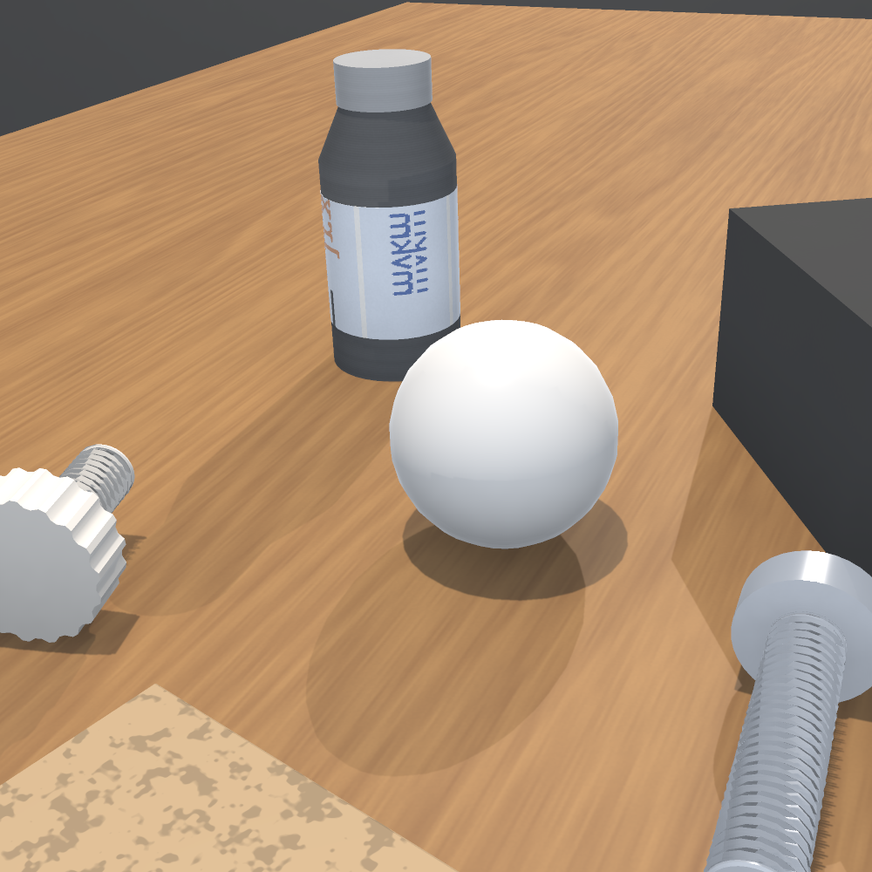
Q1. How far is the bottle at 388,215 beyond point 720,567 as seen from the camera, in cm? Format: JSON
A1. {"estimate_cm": 7.3}

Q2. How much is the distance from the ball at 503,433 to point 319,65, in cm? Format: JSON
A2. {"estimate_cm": 67.1}

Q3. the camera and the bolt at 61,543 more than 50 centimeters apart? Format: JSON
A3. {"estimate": false}

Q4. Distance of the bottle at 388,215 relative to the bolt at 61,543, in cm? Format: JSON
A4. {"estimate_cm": 15.5}

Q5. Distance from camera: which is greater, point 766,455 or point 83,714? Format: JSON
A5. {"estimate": "point 766,455"}

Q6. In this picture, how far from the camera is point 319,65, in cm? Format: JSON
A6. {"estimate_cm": 87.3}

